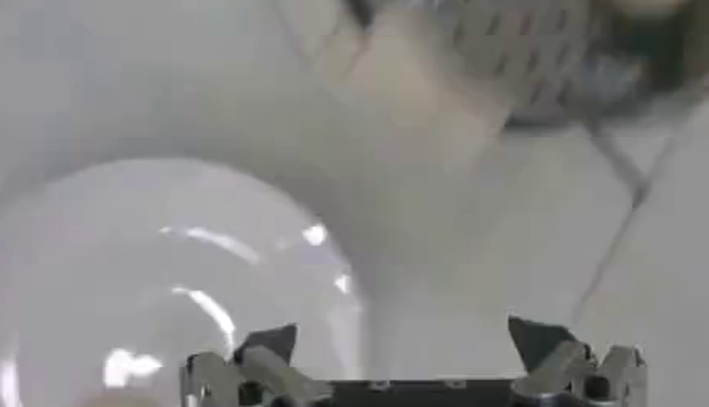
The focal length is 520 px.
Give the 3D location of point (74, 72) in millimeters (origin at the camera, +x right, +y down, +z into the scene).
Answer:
(-197, -92, 375)

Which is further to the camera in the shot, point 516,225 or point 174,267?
point 516,225

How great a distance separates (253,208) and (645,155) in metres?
0.434

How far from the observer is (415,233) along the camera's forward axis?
0.479 m

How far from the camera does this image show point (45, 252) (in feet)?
1.230

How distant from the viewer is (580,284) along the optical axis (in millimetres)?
554

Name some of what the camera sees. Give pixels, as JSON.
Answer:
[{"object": "steamer", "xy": [505, 53]}]

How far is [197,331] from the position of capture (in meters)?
0.420

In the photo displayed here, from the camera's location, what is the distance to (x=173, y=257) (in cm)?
40.5

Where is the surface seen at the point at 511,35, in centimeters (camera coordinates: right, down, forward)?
(9.9, -10.5, 32.3)

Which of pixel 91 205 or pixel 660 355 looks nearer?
pixel 91 205

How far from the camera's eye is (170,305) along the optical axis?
41.1cm

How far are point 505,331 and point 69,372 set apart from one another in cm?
39.0

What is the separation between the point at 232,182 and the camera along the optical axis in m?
0.401

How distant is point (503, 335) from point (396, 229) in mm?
170

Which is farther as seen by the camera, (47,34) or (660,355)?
(660,355)

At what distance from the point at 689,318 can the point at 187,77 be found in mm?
596

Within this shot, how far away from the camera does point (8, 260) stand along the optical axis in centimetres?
36.9
